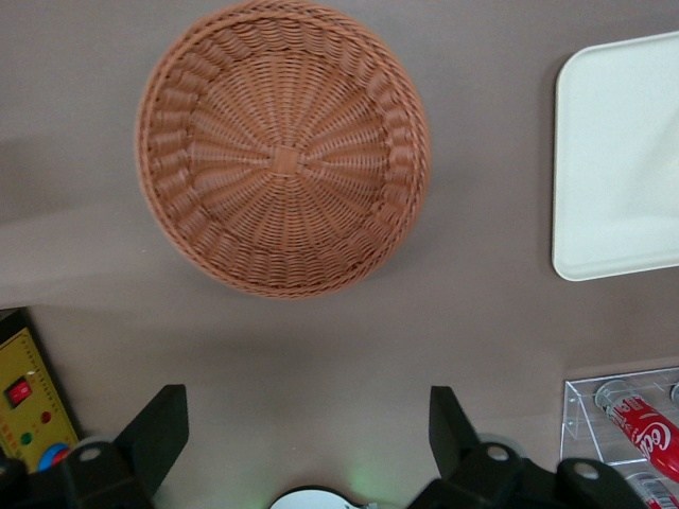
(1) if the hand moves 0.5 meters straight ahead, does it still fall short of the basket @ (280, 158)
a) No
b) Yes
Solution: a)
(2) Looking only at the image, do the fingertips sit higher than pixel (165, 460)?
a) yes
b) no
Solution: a)
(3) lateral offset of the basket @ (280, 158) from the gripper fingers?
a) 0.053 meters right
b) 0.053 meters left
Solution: b)
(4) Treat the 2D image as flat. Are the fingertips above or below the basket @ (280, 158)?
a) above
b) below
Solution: b)
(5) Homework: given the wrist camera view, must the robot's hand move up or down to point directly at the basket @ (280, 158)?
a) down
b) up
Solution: b)
